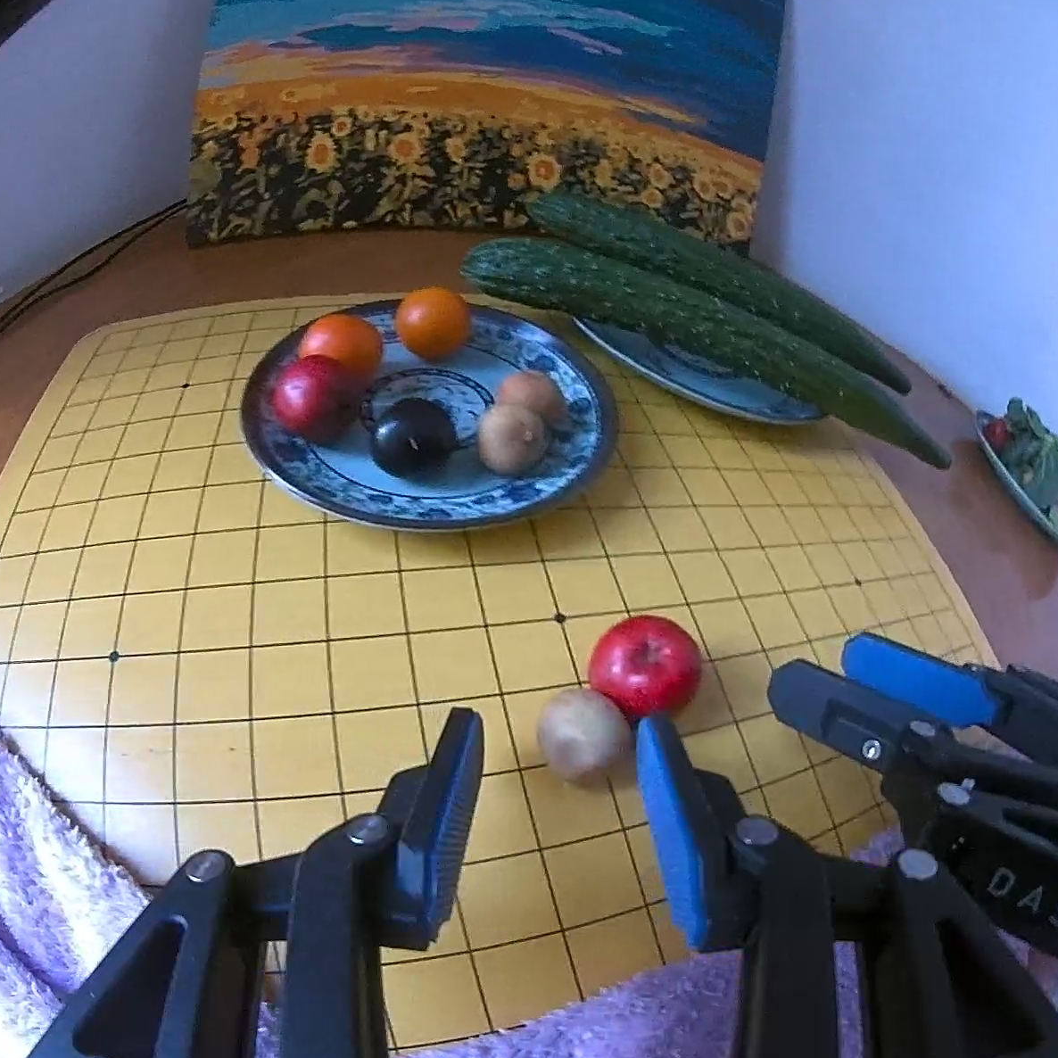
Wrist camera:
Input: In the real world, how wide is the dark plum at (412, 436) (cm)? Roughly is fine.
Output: A gripper closing on the dark plum at (412, 436) needs an opening of about 3 centimetres.
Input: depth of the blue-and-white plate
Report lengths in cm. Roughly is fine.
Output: The distance from the camera to the blue-and-white plate is 18 centimetres.
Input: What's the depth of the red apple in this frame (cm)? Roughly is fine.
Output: The red apple has a depth from the camera of 14 centimetres.
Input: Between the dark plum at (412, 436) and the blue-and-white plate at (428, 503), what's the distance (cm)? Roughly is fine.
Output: distance from the dark plum at (412, 436) to the blue-and-white plate is roughly 2 centimetres
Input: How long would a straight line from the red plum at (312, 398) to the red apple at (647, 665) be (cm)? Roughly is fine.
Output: The red plum at (312, 398) and the red apple are 14 centimetres apart.
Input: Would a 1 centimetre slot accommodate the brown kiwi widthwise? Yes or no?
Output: no
